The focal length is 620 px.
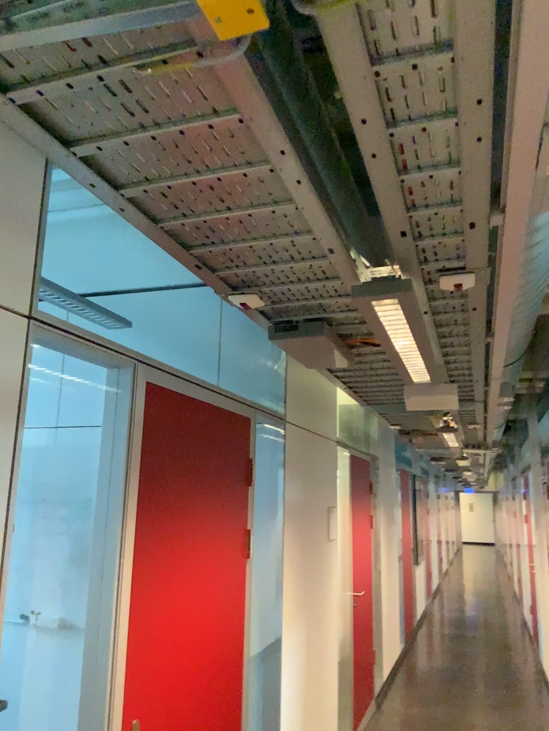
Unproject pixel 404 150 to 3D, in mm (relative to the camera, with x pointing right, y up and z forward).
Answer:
(217, 359, 1032)

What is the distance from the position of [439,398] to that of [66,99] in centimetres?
246

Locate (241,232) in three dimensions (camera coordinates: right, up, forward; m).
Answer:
(-0.07, 0.29, 1.36)

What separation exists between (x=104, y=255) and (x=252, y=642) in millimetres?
2364

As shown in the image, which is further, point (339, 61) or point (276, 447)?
point (276, 447)

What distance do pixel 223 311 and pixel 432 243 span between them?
7.29 feet

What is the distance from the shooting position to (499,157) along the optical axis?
1.04 metres

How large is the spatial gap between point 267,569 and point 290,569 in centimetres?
37

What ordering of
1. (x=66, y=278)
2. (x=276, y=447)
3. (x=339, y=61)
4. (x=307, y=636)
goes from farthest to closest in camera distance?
(x=66, y=278)
(x=307, y=636)
(x=276, y=447)
(x=339, y=61)

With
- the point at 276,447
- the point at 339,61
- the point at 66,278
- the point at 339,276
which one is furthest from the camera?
the point at 66,278

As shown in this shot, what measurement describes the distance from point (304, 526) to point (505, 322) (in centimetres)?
203

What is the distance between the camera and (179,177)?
3.71 ft

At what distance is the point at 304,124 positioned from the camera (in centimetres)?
147

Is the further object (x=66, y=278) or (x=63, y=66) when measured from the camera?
(x=66, y=278)

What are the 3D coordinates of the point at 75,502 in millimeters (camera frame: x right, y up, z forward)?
(-1161, -800, 3613)

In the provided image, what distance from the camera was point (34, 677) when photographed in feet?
11.1

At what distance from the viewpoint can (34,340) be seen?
58.9 inches

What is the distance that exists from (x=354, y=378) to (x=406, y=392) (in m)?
0.27

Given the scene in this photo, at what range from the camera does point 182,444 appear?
6.89ft

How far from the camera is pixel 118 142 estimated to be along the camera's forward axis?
1.01m

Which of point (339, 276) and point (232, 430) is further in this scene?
point (232, 430)

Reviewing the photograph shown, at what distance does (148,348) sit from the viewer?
141 inches

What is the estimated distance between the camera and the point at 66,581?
3522mm
